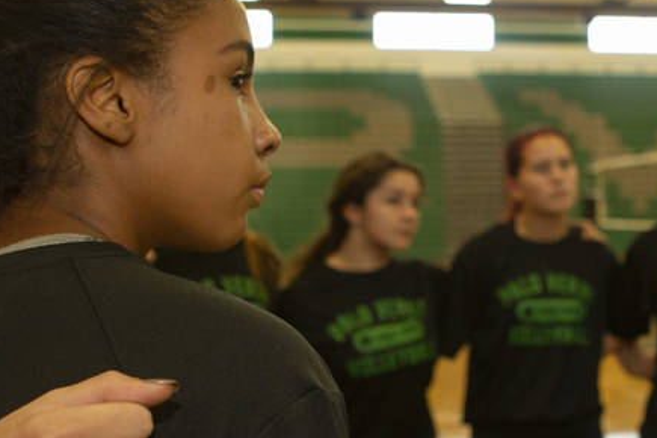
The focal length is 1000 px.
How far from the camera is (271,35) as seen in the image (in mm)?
21558

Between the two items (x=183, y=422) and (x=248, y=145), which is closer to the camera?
(x=183, y=422)

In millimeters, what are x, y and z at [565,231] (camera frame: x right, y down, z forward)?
(936, 53, 3848)

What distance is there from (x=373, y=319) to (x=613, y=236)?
17.8 metres

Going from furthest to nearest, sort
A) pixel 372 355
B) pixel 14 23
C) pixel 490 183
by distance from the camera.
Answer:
1. pixel 490 183
2. pixel 372 355
3. pixel 14 23

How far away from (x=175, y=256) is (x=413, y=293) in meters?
0.86

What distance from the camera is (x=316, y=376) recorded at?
0.91 metres

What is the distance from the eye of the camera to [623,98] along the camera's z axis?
22.3 metres

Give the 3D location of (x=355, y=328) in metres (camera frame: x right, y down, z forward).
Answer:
(0.11, 0.39, 3.60)

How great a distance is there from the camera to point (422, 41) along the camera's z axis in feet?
73.6

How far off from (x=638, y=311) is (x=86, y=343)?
122 inches

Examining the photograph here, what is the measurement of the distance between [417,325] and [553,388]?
546 mm

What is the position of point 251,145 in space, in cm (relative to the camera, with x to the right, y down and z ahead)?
(-8, -8, 112)

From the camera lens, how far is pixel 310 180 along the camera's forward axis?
829 inches

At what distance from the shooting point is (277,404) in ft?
2.88

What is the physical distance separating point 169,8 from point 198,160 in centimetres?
17

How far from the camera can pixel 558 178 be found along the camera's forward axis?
3690 millimetres

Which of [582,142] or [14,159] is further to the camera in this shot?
[582,142]

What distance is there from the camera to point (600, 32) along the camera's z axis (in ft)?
71.6

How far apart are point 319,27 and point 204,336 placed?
75.1 ft

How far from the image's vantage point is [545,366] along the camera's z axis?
3582 mm

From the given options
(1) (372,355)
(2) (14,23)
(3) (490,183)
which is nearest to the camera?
(2) (14,23)

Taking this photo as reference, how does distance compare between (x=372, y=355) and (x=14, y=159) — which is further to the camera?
(x=372, y=355)
